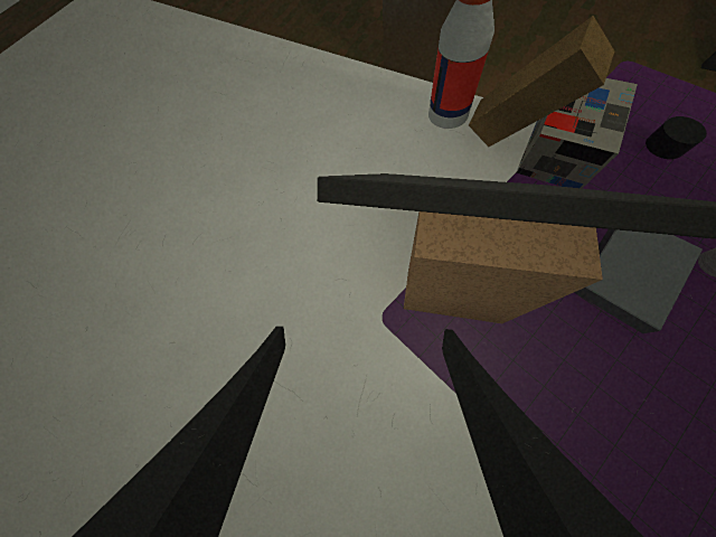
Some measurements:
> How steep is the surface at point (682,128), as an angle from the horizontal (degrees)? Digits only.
0
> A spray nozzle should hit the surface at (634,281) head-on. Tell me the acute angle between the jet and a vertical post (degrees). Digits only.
0
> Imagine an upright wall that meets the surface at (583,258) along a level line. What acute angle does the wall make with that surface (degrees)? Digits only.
90
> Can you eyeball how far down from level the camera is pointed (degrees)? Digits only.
68
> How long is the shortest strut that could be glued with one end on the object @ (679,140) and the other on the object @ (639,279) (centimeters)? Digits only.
9.8
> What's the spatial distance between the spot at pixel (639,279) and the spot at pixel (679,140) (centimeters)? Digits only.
15.8
